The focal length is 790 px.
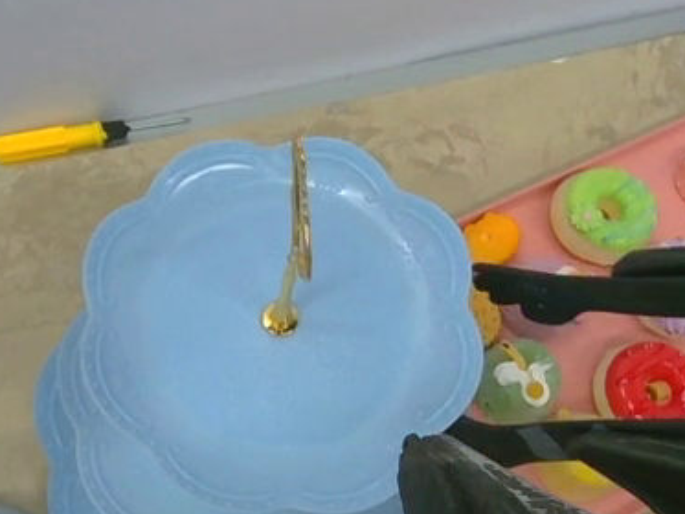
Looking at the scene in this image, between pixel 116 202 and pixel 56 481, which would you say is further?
pixel 116 202

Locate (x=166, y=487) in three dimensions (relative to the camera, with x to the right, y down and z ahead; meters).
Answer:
(-0.064, 0.084, 0.277)

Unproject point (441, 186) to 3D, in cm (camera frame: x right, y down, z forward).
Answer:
(6.8, -4.9, 59.0)

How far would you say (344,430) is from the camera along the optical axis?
297 mm

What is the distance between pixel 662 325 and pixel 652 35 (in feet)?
0.833

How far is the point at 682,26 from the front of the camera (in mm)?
695

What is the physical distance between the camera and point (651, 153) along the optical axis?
2.050 feet

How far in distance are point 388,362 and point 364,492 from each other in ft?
0.171

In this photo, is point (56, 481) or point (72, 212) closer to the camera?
point (56, 481)

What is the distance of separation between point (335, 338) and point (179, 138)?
0.313m

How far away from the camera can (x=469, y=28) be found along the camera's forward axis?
25.29 inches

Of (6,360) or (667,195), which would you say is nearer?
(6,360)

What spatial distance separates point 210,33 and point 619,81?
0.320m

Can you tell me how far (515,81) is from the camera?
2.095ft

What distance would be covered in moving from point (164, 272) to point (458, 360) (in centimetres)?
11.9

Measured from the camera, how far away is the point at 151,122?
58.6 centimetres

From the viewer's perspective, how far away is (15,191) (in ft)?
1.748

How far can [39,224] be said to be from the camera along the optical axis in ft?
1.725

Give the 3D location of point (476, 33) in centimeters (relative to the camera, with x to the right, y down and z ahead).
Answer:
(10.0, -17.2, 65.3)

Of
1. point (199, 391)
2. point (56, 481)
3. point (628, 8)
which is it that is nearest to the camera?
point (199, 391)

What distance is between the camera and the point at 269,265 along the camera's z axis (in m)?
0.320

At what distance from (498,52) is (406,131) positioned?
114 millimetres

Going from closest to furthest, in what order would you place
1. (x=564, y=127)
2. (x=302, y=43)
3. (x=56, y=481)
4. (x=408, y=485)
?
(x=408, y=485), (x=56, y=481), (x=302, y=43), (x=564, y=127)
